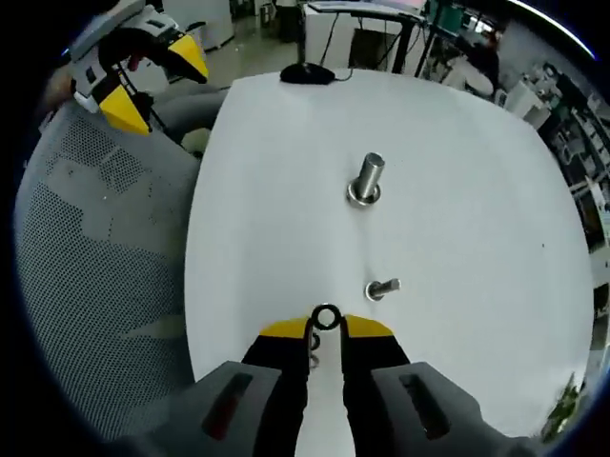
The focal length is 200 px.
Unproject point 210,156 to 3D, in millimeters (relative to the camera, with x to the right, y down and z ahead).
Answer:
(-161, -104, 252)

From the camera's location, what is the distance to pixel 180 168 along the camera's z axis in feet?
0.73

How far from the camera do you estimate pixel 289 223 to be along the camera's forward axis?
212mm

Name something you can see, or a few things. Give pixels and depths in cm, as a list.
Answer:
- small steel washer (327,317): 17.5 cm
- thin stud (381,288): 15.5 cm
- thicker bolt (366,179): 18.2 cm

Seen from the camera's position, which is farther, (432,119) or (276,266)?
(432,119)

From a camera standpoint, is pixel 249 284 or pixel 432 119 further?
pixel 432 119

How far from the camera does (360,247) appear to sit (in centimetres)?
20.3

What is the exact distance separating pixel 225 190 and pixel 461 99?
60.2 cm

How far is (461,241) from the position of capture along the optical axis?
0.677 feet

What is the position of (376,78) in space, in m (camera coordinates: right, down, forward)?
(0.126, -0.336, 0.351)

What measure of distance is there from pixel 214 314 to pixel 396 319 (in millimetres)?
183

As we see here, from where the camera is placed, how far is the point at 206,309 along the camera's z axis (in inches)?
6.80

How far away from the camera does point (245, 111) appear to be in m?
0.29

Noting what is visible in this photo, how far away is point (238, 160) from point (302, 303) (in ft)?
0.65

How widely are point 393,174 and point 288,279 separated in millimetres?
178

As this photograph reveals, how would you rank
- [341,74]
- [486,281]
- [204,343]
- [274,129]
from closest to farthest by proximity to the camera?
[204,343] → [486,281] → [274,129] → [341,74]

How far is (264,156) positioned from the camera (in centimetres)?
24.8

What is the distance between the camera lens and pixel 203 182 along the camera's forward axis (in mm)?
233
